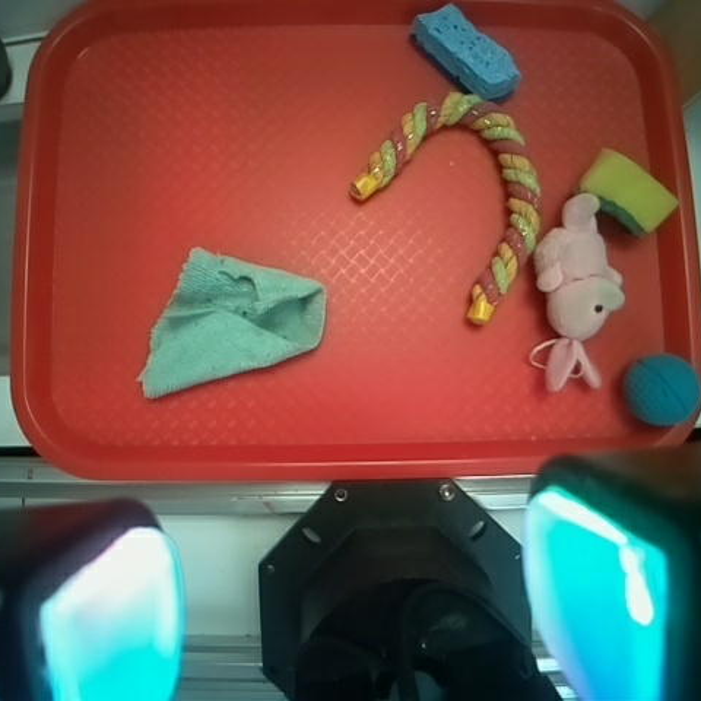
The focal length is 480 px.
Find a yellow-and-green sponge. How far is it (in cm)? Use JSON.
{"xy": [627, 192], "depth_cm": 27.5}
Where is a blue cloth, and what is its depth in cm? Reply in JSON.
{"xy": [234, 322], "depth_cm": 28.1}
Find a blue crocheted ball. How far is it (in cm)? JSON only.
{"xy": [660, 387], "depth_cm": 27.3}
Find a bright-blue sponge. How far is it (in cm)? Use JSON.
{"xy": [463, 50], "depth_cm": 29.5}
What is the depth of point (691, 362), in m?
0.287
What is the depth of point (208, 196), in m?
0.299
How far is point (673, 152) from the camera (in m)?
0.301
